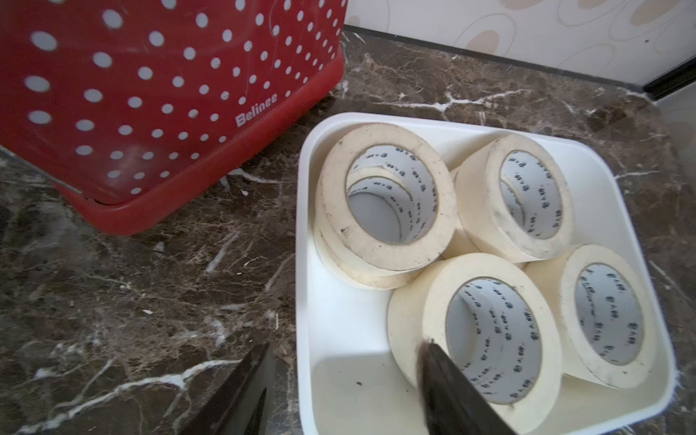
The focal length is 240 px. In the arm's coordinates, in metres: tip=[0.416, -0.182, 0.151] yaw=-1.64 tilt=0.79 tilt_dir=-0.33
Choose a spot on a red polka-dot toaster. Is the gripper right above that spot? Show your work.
Red polka-dot toaster: at (149, 95)
Going straight down, the gripper lands at: (308, 321)
Gap right in the picture ≈ -0.100 m
Gap up in the picture ≈ 0.117 m
Picture right, in the arm's axes = (cos(yaw), sin(yaw)) = (cos(-1.64), sin(-1.64)) = (-0.069, -0.998)
Picture up, in the arm's axes = (-sin(yaw), cos(yaw)) = (0.998, -0.069)
Move = gap right · picture right + gap up · picture up = -0.100 · (-0.069, -0.998) + 0.117 · (0.998, -0.069) = (0.124, 0.092) m
Target = tip + move = (0.416, -0.182) + (0.124, 0.092) = (0.540, -0.090) m
Distance to move = √(0.124² + 0.092²) = 0.154 m
Lined up (within 0.02 m)? 0.154 ≥ 0.02, so no
